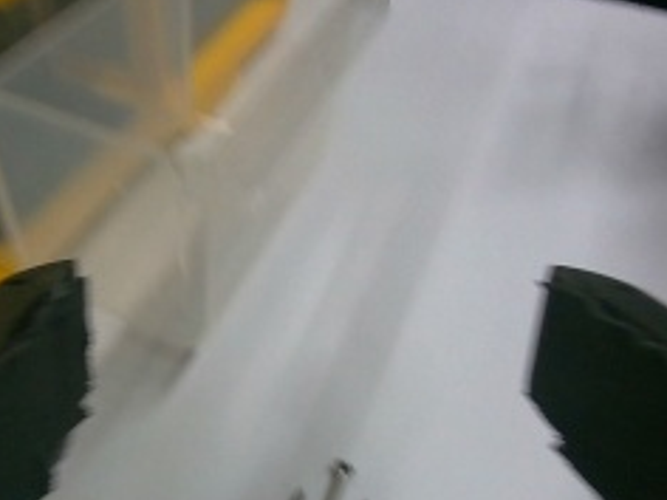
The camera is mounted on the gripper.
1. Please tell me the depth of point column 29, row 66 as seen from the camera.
about 16.6 centimeters
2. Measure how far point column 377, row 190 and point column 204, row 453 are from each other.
about 15.2 centimeters
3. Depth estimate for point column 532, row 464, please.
about 21.4 centimeters
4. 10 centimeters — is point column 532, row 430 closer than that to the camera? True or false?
false
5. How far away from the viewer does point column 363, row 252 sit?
about 26.8 centimeters
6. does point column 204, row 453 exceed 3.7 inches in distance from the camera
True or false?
true
